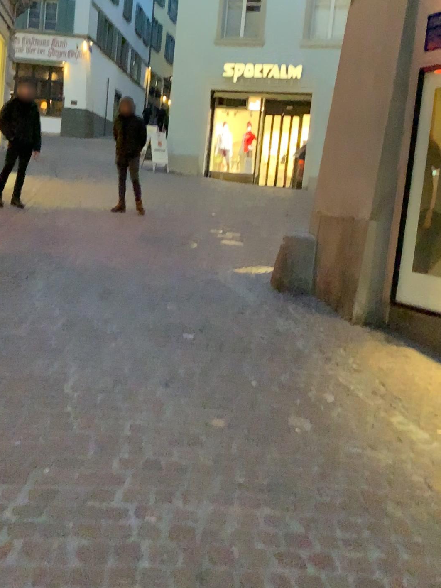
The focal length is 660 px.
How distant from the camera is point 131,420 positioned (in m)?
3.01

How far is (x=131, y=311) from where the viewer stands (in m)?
4.76

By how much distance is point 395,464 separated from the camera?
3034 millimetres

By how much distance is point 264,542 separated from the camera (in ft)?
7.39

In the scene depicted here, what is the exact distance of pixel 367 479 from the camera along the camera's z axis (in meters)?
2.84

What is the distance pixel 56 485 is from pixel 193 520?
50 cm

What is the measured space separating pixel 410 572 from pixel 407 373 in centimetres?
222

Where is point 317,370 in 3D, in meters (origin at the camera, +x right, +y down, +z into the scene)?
(0.60, 0.47, 4.11)

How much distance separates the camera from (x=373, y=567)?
2247 millimetres

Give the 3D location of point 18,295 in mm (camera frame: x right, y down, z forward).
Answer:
(-1458, 13, 4760)

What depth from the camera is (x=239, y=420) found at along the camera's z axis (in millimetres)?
3207

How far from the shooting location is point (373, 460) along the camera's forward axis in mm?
3022

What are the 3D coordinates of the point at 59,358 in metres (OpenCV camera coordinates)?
(-0.89, 0.35, 3.64)

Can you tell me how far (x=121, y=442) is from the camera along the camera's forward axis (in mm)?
2774
